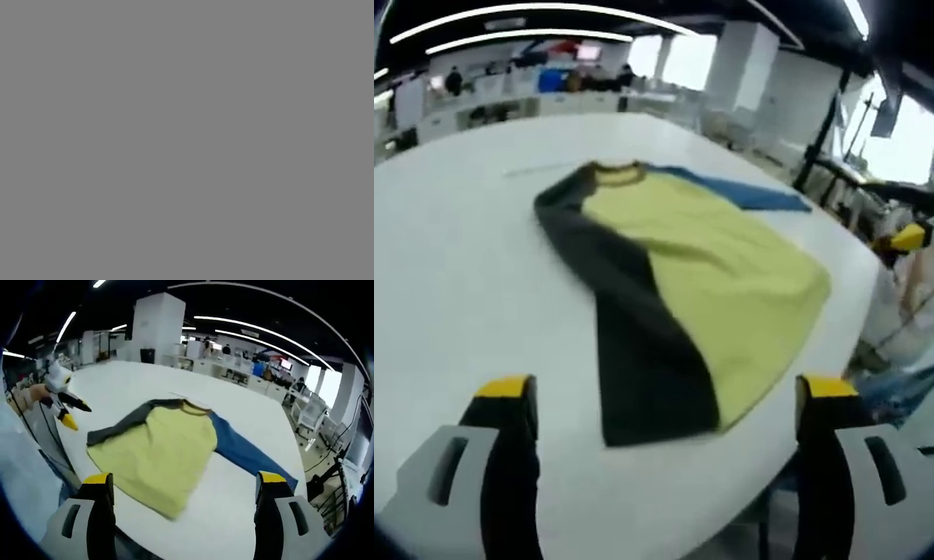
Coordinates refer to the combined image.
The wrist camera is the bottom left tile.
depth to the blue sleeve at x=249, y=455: 339 mm
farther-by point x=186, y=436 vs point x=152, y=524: 216 mm
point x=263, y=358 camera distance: 4560 mm
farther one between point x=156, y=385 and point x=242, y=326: point x=242, y=326
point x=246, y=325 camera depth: 3689 mm
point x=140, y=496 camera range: 210 mm
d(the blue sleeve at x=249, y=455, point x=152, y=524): 326 mm
